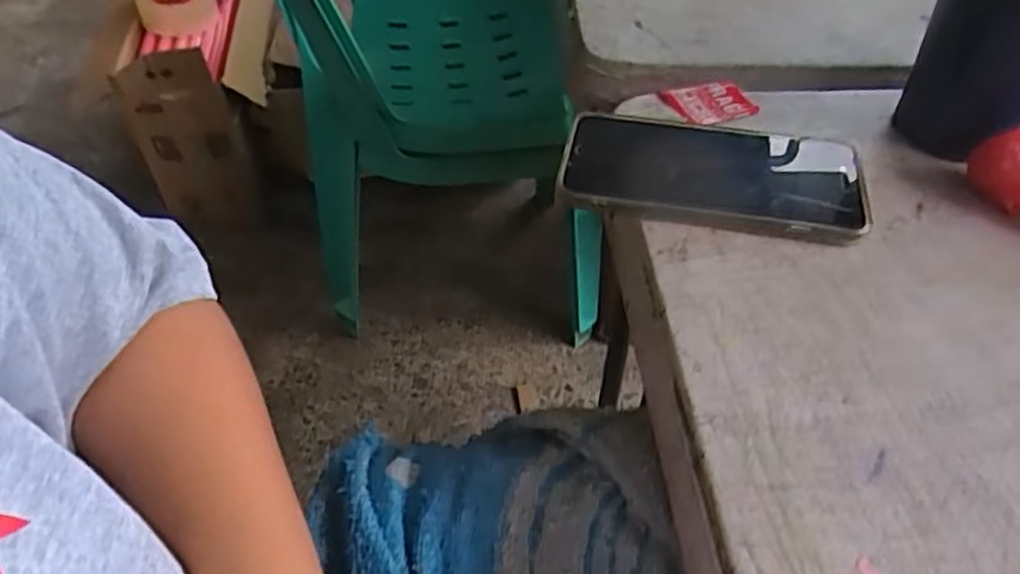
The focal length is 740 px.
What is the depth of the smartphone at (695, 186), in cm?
40.8
